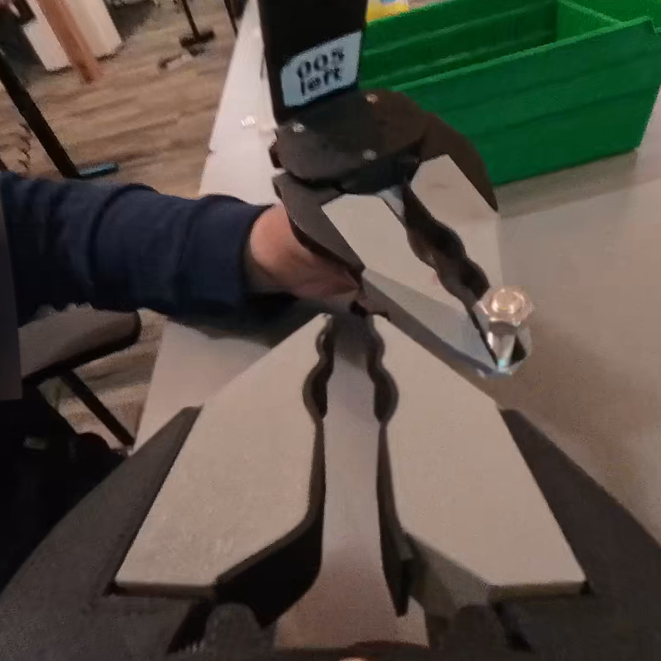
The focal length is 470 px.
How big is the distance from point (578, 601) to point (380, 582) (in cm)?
16.5

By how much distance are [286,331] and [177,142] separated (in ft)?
10.06

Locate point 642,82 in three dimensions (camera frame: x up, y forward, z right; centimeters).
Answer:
(18.8, 36.8, 24.2)

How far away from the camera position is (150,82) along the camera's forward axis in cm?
421.8

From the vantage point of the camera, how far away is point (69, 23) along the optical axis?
14.253 feet

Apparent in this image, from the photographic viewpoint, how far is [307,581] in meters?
0.07

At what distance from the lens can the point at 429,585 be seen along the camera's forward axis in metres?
0.07

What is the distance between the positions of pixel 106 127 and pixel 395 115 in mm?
3960

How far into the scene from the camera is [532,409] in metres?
0.25

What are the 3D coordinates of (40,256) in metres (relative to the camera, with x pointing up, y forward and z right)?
(0.053, 0.372, -0.218)

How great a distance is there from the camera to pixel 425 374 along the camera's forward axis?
4.11 inches

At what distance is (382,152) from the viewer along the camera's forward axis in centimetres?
22.1

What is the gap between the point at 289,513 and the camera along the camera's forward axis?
0.07 meters

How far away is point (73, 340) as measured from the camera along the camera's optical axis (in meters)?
0.51

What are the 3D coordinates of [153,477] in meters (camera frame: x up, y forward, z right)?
(-0.025, 0.079, -0.030)
